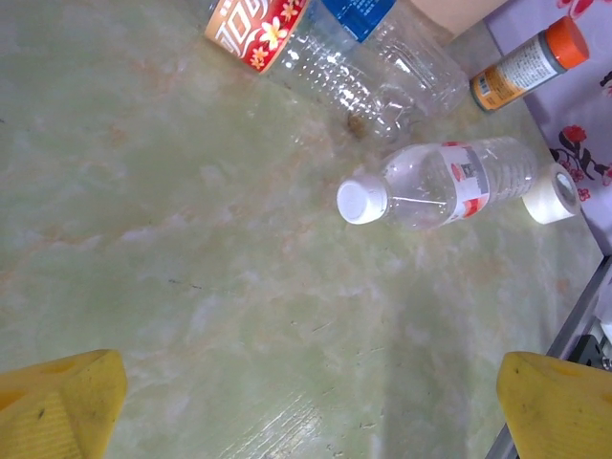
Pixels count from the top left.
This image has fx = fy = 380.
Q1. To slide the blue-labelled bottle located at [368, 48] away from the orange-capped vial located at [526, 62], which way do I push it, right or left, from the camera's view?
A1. left

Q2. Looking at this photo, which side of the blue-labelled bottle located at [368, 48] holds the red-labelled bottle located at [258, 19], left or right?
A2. left

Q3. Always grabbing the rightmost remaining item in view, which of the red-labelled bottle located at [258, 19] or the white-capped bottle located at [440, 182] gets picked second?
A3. the red-labelled bottle

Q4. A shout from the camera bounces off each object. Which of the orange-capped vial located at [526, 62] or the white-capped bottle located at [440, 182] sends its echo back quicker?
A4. the white-capped bottle

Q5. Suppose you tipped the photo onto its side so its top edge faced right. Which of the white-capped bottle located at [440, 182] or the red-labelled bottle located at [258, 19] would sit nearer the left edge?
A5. the white-capped bottle

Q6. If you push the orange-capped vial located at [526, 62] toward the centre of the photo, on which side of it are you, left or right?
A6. right

